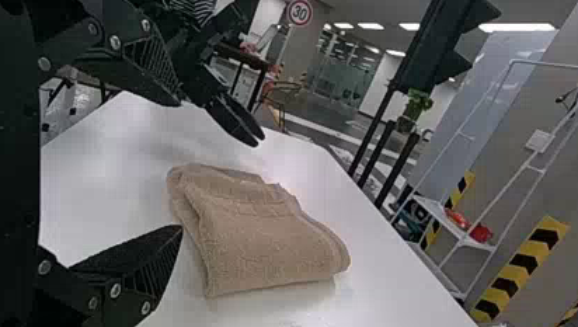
Query: Can you tell how far the surface at (243, 235) is from the camera?
Result: 0.31 metres
Query: Is the surface at (411, 204) further away from the camera than the surface at (344, 127)?
Result: nope
Query: Give the depth of the surface at (421, 191) relative to the camera.
Result: 2.50 metres
